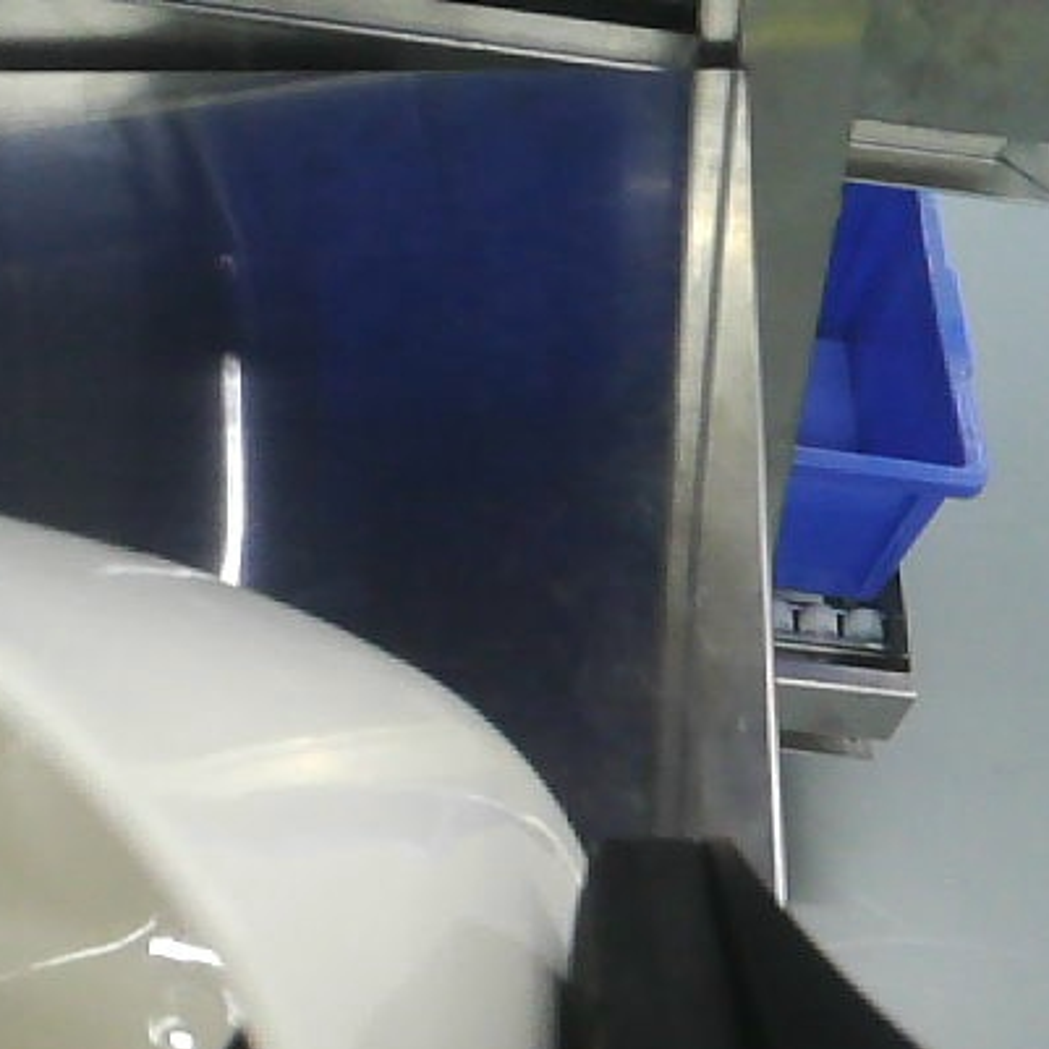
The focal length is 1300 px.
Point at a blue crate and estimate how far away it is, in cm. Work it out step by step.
Pixel: (888, 432)
Opposite edges: (866, 597), (936, 216)
Size in the image = √((936 − 866)² + (597 − 216)²) = 387 px
True size ≈ 28.9 cm
Distance = focal length × true size / size in the image = 1300 × 28.9 / 387 = 97.1 cm
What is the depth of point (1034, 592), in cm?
113.4
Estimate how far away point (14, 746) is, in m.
0.17
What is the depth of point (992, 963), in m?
0.99
